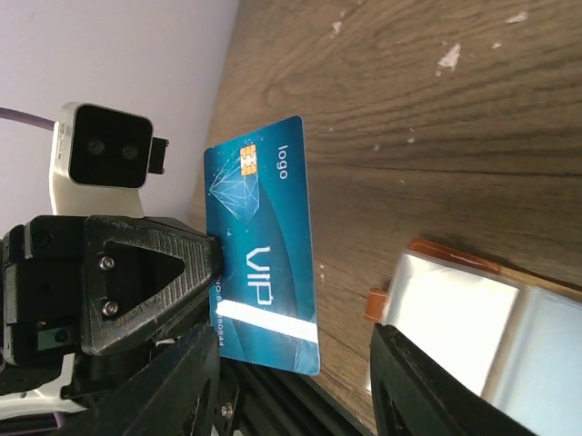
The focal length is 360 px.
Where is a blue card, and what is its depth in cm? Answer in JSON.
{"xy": [264, 318], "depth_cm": 12.6}
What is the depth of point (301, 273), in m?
0.117
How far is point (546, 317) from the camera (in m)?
0.157
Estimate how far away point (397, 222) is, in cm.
25.0
